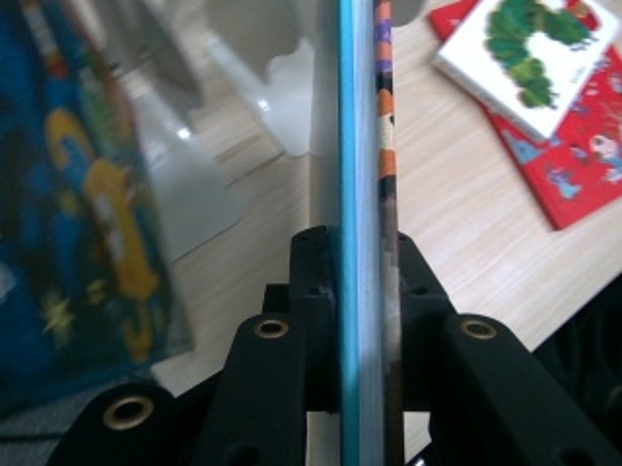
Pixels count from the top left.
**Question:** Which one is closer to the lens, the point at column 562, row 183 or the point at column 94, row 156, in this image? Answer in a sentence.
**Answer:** Of the point at column 562, row 183 and the point at column 94, row 156, the lower depth value goes to the point at column 94, row 156.

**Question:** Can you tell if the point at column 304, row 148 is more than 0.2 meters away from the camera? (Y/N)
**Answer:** Y.

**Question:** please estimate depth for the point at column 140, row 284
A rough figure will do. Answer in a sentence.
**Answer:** The camera sees the point at column 140, row 284 at a depth of 0.24 meters.

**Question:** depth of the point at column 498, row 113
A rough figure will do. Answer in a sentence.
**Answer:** From the viewpoint of this photo, the point at column 498, row 113 is 0.40 meters away.

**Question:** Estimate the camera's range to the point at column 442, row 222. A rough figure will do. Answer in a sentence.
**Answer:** From the lens, the point at column 442, row 222 is about 0.38 meters away.

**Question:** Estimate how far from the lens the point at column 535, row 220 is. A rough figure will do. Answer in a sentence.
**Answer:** Measured from the camera, the point at column 535, row 220 is 0.39 meters away.

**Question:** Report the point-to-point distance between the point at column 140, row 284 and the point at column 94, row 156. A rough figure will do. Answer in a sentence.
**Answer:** The distance from the point at column 140, row 284 to the point at column 94, row 156 is 0.07 meters.

